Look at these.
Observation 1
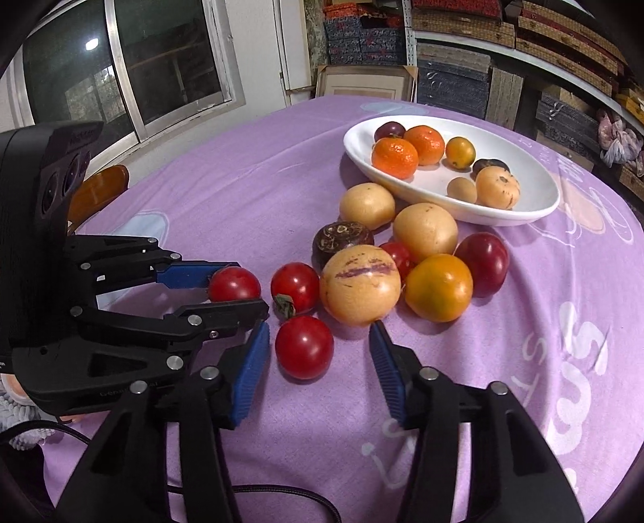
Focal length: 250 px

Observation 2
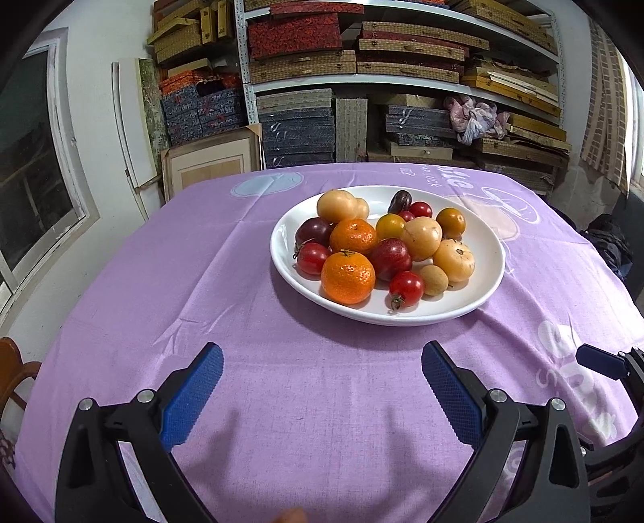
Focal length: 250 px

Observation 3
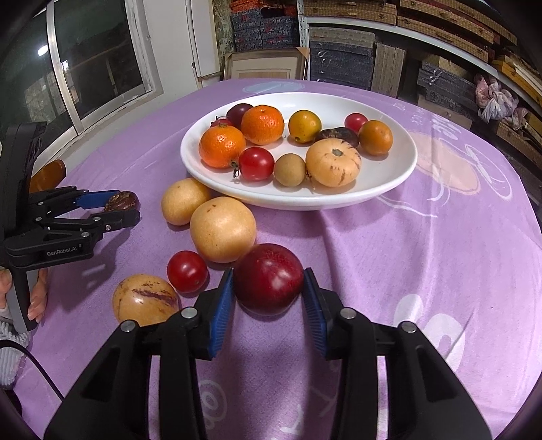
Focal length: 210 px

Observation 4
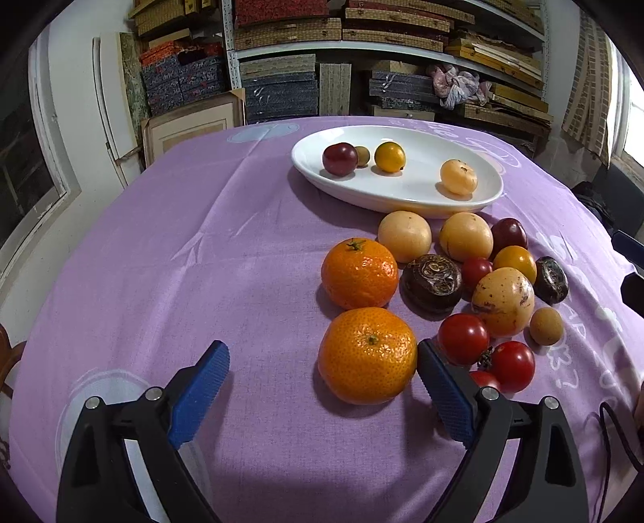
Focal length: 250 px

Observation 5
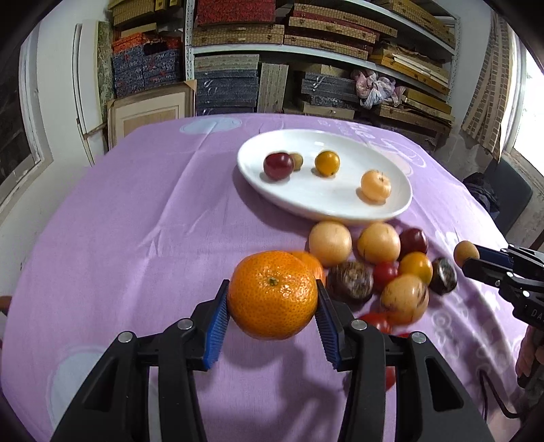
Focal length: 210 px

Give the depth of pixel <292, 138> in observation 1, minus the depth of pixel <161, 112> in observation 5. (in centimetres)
-61.7 cm.
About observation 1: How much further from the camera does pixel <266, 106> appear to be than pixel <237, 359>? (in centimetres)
~116.0 cm.
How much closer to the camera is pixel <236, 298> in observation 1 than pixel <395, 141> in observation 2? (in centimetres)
99.7 cm.
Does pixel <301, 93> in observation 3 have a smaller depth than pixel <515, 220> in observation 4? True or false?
False.
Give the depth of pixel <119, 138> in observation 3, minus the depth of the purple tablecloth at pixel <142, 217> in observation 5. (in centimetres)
15.7 cm.
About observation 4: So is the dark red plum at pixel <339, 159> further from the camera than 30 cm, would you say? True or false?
False.
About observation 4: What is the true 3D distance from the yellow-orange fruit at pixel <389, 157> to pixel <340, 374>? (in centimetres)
~25.2 cm.
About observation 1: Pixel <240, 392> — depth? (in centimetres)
~7.2 cm.
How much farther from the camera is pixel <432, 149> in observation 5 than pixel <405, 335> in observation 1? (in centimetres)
108.5 cm.
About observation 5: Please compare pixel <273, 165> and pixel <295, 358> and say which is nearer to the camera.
Pixel <295, 358>.
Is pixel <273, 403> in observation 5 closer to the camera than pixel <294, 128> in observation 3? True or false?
True.
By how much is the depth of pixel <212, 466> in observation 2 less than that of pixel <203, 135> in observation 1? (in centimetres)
96.8 cm.
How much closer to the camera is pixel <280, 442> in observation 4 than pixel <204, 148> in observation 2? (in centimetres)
101.7 cm.
